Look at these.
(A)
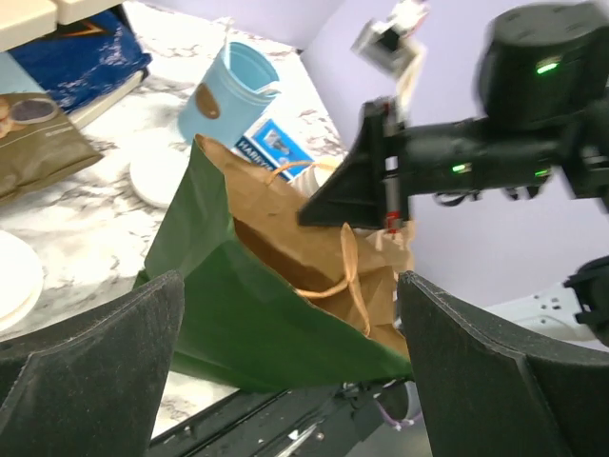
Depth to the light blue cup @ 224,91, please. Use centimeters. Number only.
53.9
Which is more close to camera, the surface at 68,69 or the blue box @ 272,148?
surface at 68,69
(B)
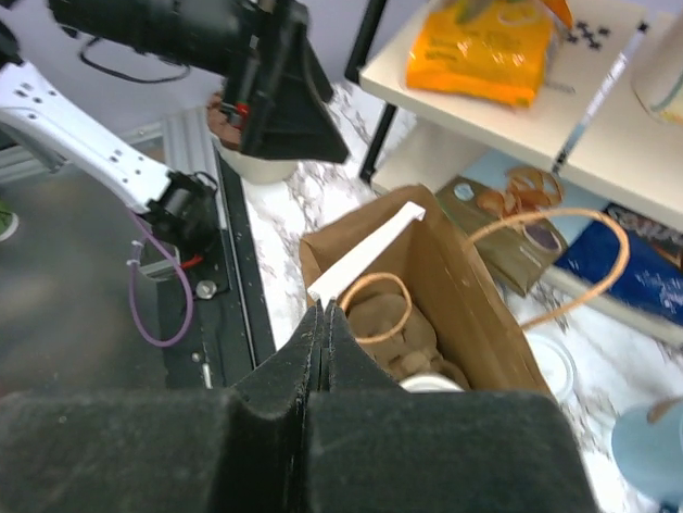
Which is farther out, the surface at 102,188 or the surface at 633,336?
surface at 102,188
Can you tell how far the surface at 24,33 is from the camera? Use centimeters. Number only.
61.2
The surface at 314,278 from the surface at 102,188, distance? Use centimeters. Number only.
58.5
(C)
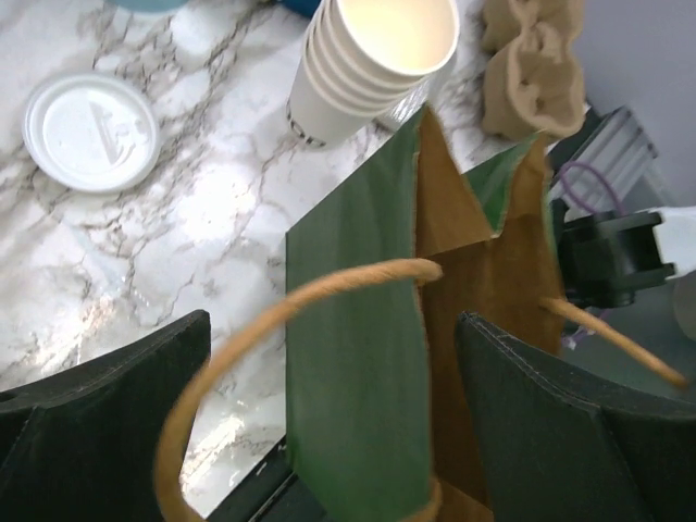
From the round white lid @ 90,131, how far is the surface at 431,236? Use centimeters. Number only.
29.9
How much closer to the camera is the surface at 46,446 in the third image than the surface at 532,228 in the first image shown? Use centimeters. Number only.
65.4
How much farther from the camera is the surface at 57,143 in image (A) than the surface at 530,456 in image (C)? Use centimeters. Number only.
32.7
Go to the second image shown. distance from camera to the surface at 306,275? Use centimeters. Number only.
34.6
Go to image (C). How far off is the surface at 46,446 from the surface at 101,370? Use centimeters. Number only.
2.4
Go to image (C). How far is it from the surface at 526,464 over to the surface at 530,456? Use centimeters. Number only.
0.3
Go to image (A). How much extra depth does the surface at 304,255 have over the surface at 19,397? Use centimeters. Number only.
29.1
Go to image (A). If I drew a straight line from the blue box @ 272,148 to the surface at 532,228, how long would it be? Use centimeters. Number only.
52.8
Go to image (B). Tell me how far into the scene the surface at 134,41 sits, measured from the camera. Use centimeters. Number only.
25.9
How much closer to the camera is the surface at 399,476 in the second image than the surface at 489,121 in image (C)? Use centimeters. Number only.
45.1
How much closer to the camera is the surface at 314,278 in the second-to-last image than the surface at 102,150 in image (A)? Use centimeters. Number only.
15.8
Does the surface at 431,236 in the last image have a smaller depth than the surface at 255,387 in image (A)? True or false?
true
